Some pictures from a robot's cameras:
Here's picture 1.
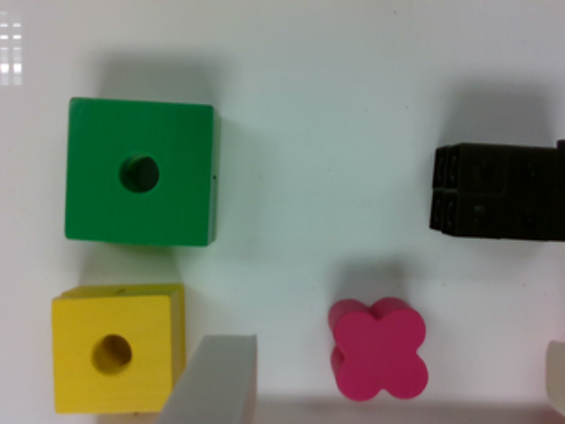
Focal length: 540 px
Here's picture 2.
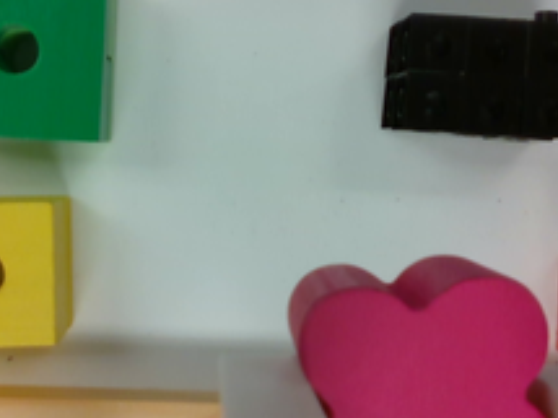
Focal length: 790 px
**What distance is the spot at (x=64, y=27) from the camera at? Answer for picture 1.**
0.25 meters

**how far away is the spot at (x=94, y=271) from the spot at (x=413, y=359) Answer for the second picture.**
0.20 meters

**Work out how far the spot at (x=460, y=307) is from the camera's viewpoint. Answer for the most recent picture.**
0.13 meters

